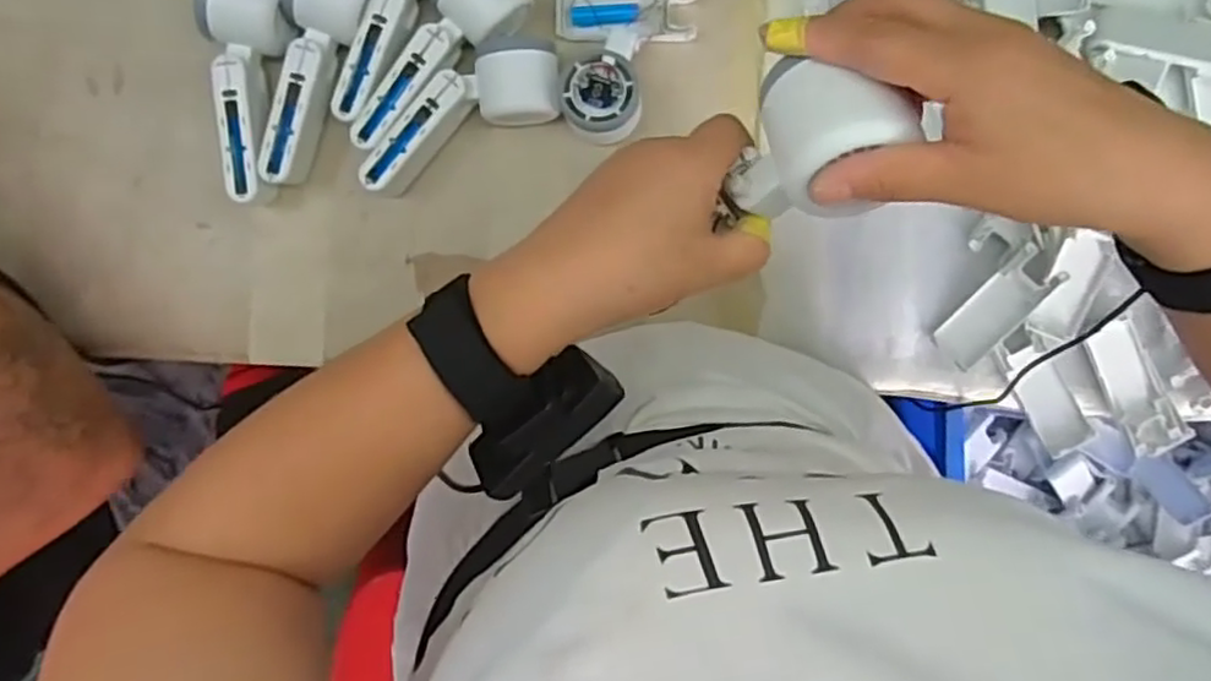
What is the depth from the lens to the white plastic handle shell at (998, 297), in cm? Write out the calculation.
Edge pixels: (947, 360), (1051, 260)
Actual size across the line of sight ≈ 11.0 cm
Apparent size = √((1051 − 947)² + (360 − 260)²) = 144 px
Focal length ≈ 790 px
Depth = focal length × actual size ÷ apparent size = 790 × 11.0 ÷ 144 = 60.3 cm
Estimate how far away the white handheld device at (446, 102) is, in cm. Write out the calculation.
Edge pixels: (359, 166), (559, 70)
Actual size across the line of sight ≈ 16.3 cm
Apparent size = √((559 − 359)² + (166 − 70)²) = 222 px
Depth = focal length × actual size ÷ apparent size = 790 × 16.3 ÷ 222 = 58.0 cm
